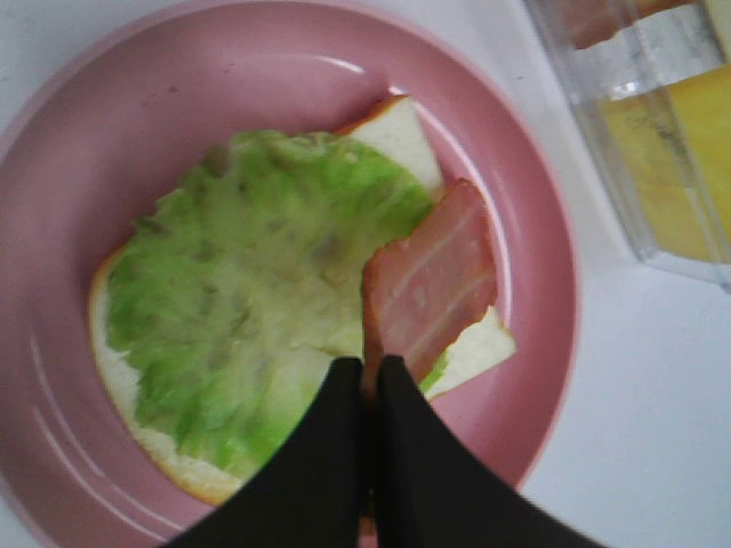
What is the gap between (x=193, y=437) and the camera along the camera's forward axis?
17.5cm

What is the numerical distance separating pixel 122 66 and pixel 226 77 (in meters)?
0.034

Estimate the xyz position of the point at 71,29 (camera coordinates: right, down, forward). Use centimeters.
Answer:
(-9.0, -6.8, 17.5)

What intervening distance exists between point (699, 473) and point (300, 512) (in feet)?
1.083

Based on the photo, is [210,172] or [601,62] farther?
[601,62]

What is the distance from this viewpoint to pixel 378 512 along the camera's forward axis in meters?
0.102

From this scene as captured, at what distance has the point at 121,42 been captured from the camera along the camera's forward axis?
154 millimetres

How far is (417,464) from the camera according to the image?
3.05 inches

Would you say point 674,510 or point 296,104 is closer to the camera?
point 296,104

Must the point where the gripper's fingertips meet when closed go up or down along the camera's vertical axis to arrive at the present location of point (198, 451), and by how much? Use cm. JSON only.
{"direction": "down", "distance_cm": 3.1}

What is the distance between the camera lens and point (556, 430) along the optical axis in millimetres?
270

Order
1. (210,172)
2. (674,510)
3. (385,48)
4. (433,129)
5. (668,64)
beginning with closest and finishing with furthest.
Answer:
(210,172) → (385,48) → (433,129) → (668,64) → (674,510)

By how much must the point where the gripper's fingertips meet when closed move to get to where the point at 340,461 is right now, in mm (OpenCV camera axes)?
(-3, -2, -42)

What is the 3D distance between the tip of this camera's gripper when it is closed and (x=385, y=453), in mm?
33

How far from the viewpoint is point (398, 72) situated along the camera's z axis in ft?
0.660

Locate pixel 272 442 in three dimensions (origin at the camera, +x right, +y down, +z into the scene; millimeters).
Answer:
(-29, 62, 183)

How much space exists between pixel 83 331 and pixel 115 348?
24 mm

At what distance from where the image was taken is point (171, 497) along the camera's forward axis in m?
0.191

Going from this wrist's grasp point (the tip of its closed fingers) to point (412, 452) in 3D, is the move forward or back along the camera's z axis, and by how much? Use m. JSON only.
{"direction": "back", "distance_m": 0.040}

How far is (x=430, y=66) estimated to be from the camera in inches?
7.76

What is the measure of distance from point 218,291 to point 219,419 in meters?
0.040

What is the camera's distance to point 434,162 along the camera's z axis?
200 mm

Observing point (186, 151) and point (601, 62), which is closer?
point (186, 151)

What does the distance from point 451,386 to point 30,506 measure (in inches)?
5.46

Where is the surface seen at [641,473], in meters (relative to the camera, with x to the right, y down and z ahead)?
(0.145, 0.117, 0.297)

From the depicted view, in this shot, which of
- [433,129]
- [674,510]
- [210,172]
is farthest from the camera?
[674,510]

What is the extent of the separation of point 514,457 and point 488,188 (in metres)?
0.107
